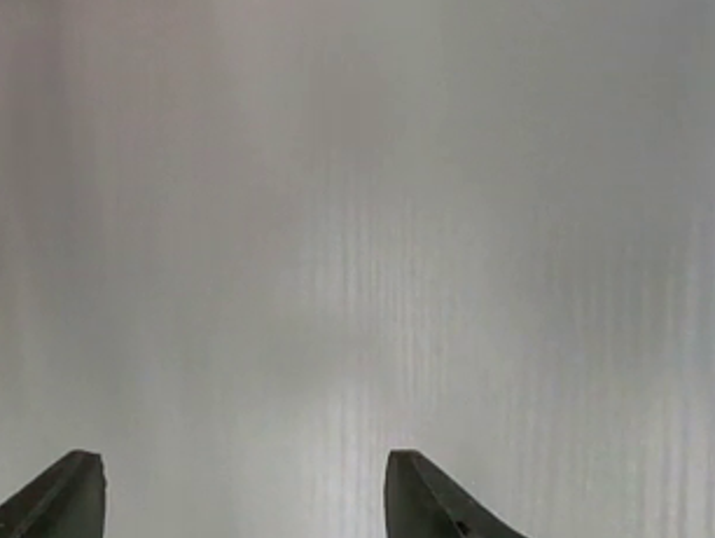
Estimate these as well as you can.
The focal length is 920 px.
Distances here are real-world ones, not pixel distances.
Work out how far the spot at x=627, y=527 is from the spot at x=325, y=494. No need to be exact. Answer in a sentence. Answer: The distance separating the spot at x=627, y=527 and the spot at x=325, y=494 is roughly 90 millimeters.
The spot at x=627, y=527 vs the spot at x=325, y=494, which is nearer the lens? Answer in a sentence. Answer: Between the spot at x=325, y=494 and the spot at x=627, y=527, the nearer to the camera turns out to be the spot at x=627, y=527.
does the spot at x=417, y=29 sit further than 510 millimeters away from the lens
(Y/N) Answer: N
Tell me if the spot at x=283, y=284 is nearer to the camera than 100 millimeters. (Y/N) Answer: N
Assess if the spot at x=183, y=24 is at a larger distance from the camera than the spot at x=498, y=90. (Y/N) Answer: Y
So how far away from us is the spot at x=225, y=284 in this picture? No need to be exact. Answer in a sentence. Answer: The z-distance from the camera to the spot at x=225, y=284 is 291 millimeters.
